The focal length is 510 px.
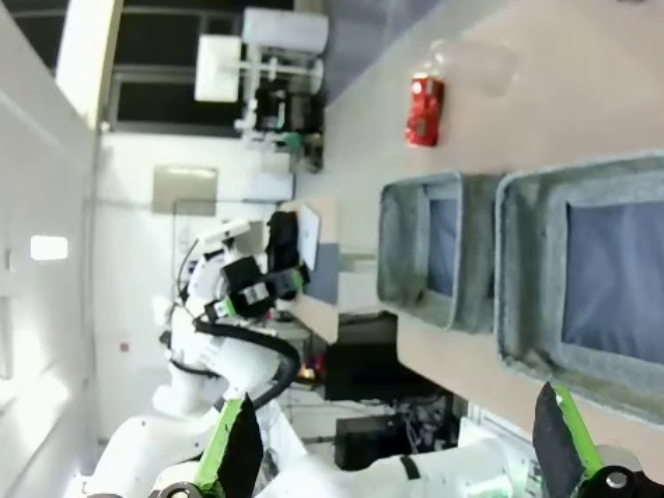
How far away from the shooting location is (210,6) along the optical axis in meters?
5.62

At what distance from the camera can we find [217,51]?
4.80 metres

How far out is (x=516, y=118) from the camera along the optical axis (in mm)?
661

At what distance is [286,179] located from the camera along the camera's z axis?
6133 mm

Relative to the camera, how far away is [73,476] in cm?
408.3

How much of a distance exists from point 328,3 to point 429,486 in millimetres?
5220

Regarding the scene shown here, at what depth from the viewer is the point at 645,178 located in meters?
0.43

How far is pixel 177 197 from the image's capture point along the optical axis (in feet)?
19.04

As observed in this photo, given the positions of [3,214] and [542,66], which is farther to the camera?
[3,214]

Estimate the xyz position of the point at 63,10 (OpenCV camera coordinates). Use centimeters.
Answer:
(-302.7, -270.0, 483.6)

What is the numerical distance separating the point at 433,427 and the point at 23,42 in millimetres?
3485

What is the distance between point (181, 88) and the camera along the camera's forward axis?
19.090ft

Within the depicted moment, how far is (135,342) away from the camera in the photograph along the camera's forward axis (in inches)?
217.32

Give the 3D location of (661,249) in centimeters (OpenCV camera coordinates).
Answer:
(30.8, -0.2, 41.5)

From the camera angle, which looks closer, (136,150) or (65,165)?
(65,165)

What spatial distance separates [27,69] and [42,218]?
1.23 m

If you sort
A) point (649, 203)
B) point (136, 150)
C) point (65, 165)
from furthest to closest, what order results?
point (136, 150)
point (65, 165)
point (649, 203)

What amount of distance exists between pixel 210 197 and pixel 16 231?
2953mm

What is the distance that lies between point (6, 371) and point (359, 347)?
7.641ft

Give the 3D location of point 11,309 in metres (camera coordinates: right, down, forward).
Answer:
(-2.055, 0.369, 2.857)

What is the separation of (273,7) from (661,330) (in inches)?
218.38

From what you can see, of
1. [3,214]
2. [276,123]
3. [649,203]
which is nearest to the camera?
[649,203]
